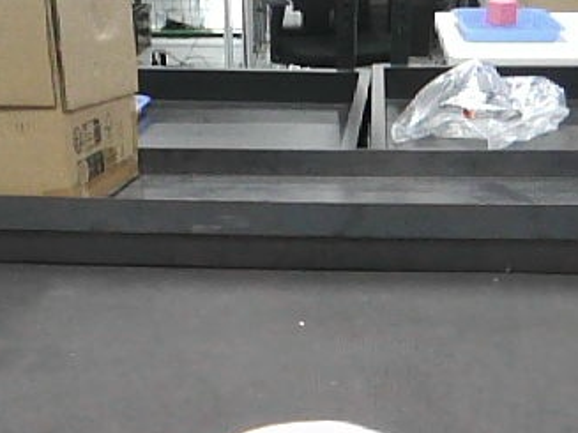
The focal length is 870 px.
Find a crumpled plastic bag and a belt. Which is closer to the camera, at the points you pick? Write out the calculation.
Crumpled plastic bag: at (481, 101), depth ≈ 150.3 cm
Belt: at (7, 386), depth ≈ 72.8 cm
Compare the depths: 72.8 < 150.3
Closer: belt
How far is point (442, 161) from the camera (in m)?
1.138
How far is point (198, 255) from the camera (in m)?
0.901
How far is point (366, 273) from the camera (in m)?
0.898
